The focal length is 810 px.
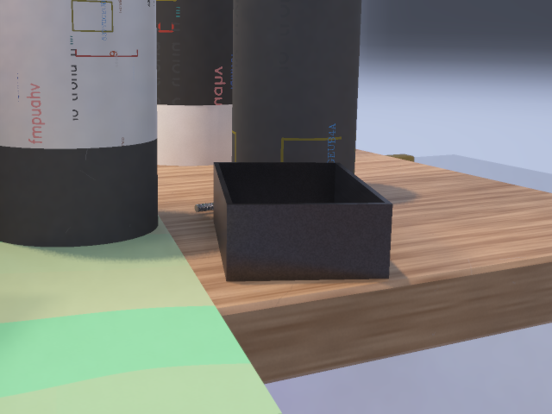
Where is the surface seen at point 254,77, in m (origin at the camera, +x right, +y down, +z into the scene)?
(-0.011, -0.066, 0.409)

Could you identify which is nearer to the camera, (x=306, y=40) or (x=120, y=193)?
(x=120, y=193)

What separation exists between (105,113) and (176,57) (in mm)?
209

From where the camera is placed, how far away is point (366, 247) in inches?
11.41

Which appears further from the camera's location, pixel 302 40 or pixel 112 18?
pixel 302 40

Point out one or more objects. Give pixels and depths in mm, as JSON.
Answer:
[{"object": "tray", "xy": [299, 228], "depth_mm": 285}]

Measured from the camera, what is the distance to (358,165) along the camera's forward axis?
555 millimetres

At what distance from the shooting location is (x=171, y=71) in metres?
0.523

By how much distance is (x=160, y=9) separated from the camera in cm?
51.7

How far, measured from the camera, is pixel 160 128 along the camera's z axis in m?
0.533

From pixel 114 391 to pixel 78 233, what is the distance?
141mm

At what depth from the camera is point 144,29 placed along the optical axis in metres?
0.332

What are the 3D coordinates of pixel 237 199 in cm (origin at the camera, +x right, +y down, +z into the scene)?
(-1.8, -0.3, 37.7)

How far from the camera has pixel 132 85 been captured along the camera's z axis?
1.078 ft

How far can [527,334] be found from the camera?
2.573m

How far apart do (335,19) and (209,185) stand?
12.6cm

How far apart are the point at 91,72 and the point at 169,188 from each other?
0.148 m

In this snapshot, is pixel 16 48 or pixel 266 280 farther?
pixel 16 48
